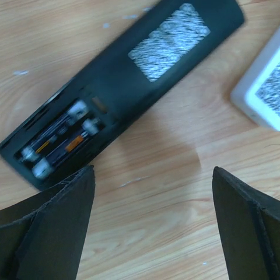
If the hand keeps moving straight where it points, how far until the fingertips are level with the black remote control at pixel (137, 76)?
about 3 cm
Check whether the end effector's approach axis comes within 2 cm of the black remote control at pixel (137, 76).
no
